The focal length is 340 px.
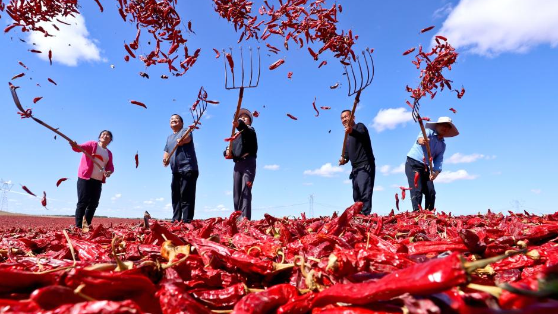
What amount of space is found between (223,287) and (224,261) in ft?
0.63

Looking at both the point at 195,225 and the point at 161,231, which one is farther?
the point at 195,225

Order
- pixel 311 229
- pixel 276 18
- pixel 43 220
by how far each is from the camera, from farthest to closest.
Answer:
1. pixel 43 220
2. pixel 276 18
3. pixel 311 229

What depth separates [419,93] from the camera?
27.6ft

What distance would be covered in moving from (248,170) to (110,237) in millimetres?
5050

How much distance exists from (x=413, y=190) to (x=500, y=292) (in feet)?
25.3

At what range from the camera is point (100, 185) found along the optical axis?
7.91 m

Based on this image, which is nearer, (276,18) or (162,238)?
(162,238)

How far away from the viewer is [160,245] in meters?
2.36

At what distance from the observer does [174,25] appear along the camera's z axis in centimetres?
705

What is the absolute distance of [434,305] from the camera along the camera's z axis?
1.09m

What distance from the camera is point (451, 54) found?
8.51 metres

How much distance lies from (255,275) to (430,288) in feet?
3.02

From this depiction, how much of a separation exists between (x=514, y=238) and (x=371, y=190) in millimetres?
5646

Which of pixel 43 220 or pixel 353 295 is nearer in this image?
pixel 353 295

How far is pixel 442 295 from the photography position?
1.15 meters

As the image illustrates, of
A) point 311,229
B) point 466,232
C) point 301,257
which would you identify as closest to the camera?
point 301,257

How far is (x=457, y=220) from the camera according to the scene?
4504 millimetres

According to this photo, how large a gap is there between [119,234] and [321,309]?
2.91 metres

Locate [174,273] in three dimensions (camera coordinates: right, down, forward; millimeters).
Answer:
(-480, 535, 1562)

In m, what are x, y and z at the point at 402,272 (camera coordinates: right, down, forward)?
(0.45, 0.43, 1.29)

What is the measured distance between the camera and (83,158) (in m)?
7.61

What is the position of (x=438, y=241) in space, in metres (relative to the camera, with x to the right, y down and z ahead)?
(1.09, 0.58, 2.39)
